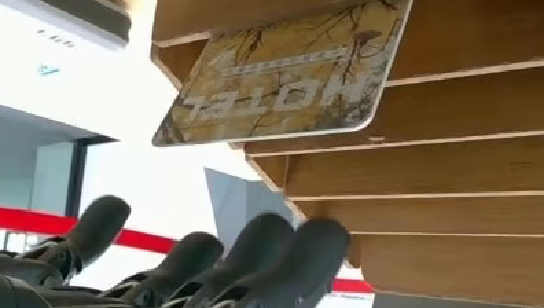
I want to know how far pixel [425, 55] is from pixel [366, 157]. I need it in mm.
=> Just about 59 mm.
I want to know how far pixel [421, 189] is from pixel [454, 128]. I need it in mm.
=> Just about 31 mm.
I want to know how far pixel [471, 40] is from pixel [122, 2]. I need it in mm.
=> Just about 227 mm.
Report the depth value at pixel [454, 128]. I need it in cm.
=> The depth is 15.4 cm.
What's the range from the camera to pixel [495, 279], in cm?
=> Around 20.9 cm.
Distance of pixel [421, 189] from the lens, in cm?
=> Its depth is about 17.9 cm.
